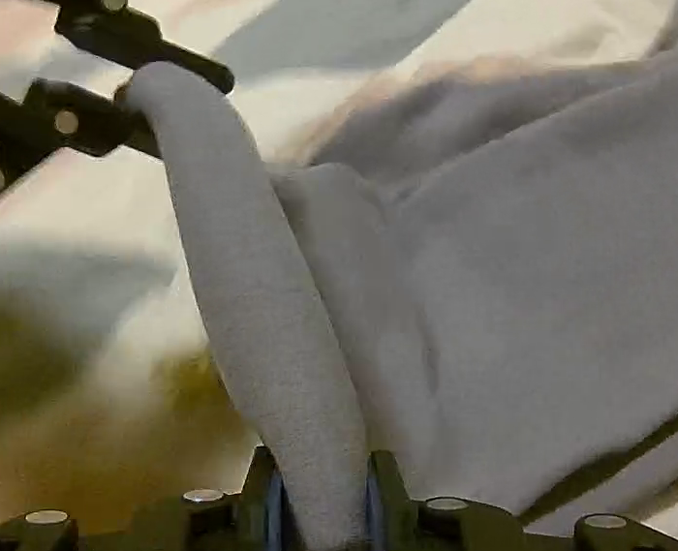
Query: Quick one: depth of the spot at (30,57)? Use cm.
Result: 53.0 centimetres
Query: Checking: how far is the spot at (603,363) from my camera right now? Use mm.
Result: 213 millimetres
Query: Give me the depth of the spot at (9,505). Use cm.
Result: 24.3 centimetres
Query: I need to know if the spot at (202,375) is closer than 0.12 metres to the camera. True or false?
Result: false
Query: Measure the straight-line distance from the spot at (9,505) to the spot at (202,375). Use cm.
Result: 9.1 centimetres
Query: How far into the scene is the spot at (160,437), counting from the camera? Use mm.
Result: 252 millimetres
